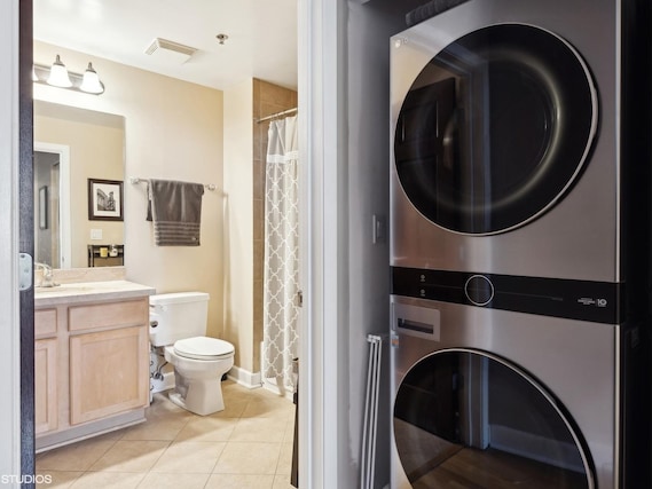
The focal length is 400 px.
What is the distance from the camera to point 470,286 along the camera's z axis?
3.77 feet

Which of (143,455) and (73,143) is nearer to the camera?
(143,455)

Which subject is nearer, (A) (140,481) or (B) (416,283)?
(B) (416,283)

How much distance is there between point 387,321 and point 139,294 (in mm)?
1631

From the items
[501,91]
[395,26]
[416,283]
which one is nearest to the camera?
[501,91]

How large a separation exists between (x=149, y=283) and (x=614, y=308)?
115 inches

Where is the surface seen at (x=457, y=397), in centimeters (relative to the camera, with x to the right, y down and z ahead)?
(39, 45, 118)

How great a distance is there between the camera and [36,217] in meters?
2.63

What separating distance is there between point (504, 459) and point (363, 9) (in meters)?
1.57

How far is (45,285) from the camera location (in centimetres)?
250

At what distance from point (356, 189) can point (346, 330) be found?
517mm

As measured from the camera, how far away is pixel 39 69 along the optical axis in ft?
8.39

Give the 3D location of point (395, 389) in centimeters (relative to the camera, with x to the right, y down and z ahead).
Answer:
(23, 49, 135)

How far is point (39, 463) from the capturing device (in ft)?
6.98

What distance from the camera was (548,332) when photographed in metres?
1.00

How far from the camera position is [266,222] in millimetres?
3100

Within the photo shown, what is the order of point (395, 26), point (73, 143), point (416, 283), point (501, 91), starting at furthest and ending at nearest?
point (73, 143) → point (395, 26) → point (416, 283) → point (501, 91)

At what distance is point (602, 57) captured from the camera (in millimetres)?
912

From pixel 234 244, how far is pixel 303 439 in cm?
214

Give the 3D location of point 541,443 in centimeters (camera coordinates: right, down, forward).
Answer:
(54, 50, 102)

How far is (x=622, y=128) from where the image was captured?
2.97 ft

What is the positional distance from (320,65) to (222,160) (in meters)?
2.24

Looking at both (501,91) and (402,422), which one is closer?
(501,91)
